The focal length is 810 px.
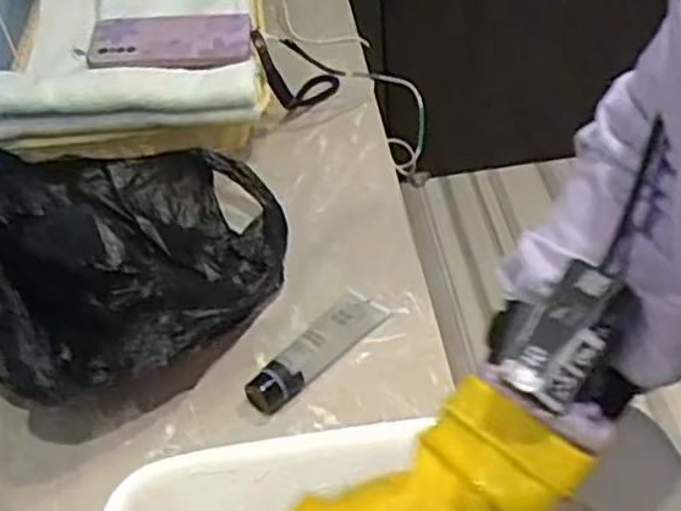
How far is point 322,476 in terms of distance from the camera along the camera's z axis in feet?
1.756

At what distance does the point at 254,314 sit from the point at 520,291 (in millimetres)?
307

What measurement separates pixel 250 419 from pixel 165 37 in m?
0.393

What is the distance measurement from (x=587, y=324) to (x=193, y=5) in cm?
78.6

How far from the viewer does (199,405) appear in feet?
2.076

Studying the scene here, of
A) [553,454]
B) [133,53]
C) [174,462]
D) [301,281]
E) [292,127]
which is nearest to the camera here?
[553,454]

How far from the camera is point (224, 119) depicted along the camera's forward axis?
780mm

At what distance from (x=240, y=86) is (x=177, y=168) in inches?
4.03

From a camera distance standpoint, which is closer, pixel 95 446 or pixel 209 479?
pixel 209 479

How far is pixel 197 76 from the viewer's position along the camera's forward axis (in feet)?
2.533

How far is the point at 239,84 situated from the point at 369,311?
0.273 meters

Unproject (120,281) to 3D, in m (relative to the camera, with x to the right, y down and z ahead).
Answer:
(-0.160, 0.019, 0.582)

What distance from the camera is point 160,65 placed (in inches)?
30.49

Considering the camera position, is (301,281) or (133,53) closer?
(301,281)

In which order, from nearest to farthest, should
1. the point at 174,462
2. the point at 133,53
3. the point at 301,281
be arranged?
the point at 174,462
the point at 301,281
the point at 133,53

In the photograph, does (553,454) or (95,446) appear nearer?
(553,454)

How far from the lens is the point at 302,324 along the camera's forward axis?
26.90 inches

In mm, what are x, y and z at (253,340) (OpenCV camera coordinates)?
(-72, 71, 671)

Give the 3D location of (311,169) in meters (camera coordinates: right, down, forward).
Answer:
(-0.030, -0.088, 0.825)

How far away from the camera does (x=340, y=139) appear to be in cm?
86.5

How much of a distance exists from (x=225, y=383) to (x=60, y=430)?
0.131 m

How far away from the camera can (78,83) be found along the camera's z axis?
0.754 m

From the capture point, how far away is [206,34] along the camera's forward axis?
0.785m
